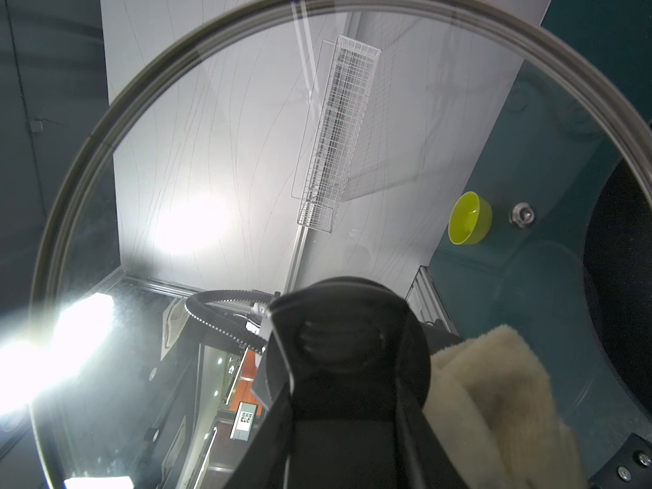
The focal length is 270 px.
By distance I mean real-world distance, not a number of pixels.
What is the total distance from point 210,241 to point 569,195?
838 mm

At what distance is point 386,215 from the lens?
2.555 ft

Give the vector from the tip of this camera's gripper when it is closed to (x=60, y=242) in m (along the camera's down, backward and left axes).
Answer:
(-0.050, -0.028, 0.120)

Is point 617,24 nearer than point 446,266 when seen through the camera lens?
Yes

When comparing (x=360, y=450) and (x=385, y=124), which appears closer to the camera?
(x=360, y=450)

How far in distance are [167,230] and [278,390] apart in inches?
34.37

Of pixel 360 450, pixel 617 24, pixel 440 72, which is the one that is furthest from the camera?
pixel 440 72

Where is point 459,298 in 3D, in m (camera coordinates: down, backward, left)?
(0.113, -0.618, -0.303)

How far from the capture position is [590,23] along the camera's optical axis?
44.9cm

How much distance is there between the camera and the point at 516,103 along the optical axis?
59.2 centimetres

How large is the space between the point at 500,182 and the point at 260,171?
576 mm

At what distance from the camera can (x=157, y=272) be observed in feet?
2.933

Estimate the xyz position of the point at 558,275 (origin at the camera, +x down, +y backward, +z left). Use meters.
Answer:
(0.042, -0.395, -0.344)

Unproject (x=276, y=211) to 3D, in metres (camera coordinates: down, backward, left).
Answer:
(-0.089, -0.783, 0.139)

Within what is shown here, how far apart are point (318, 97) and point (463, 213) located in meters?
0.438

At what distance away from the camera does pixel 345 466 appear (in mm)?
71

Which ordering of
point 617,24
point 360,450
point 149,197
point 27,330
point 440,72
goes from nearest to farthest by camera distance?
point 360,450
point 27,330
point 617,24
point 440,72
point 149,197

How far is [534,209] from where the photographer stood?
0.469 m

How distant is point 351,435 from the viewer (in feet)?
0.248

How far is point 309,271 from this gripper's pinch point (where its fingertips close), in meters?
0.767

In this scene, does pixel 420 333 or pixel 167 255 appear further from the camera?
pixel 167 255

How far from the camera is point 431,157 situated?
0.708 meters

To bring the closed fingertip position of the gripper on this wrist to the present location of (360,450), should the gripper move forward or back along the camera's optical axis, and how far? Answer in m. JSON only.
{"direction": "back", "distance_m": 0.022}

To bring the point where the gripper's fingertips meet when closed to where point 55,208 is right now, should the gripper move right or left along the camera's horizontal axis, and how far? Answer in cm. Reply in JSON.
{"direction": "left", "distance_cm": 12.3}

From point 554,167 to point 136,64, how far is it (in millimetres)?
858

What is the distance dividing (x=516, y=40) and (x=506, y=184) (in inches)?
20.90

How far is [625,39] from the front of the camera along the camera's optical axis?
38.1 centimetres
